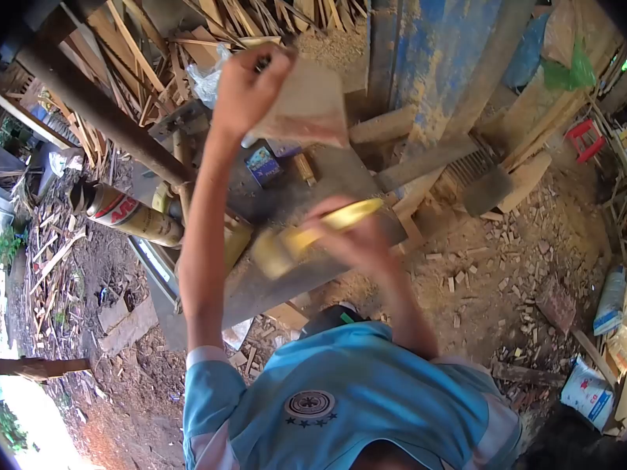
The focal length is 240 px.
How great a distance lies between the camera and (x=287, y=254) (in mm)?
314

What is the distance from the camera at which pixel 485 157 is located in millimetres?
656

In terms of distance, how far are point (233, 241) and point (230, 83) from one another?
29.8cm

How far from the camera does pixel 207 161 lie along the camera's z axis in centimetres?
20.5

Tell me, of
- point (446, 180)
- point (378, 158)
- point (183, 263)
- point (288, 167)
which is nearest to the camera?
point (183, 263)

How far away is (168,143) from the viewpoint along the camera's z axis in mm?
392

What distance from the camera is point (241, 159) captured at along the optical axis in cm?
54.4

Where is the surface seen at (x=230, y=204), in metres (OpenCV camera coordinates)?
(-0.189, -0.070, 0.527)

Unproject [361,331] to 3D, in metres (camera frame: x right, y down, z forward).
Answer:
(0.088, 0.175, 0.407)

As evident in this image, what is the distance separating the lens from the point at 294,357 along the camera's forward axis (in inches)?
15.23

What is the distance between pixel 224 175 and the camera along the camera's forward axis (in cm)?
22.2

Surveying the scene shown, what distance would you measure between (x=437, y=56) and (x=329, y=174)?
35.6cm

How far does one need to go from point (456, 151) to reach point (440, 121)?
3.97 inches

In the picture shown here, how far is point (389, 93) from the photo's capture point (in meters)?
0.638

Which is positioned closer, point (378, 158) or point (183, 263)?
point (183, 263)

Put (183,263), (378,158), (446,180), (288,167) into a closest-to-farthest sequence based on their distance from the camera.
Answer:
(183,263) < (288,167) < (446,180) < (378,158)

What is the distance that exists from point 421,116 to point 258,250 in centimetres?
49.8

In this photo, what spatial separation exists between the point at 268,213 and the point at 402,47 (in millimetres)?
581

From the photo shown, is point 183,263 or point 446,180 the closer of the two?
point 183,263

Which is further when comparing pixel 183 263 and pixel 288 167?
pixel 288 167

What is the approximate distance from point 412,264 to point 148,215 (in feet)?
4.028

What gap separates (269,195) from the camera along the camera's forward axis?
519 millimetres

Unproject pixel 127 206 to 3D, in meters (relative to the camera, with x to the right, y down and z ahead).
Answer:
(-0.326, -0.052, 0.329)
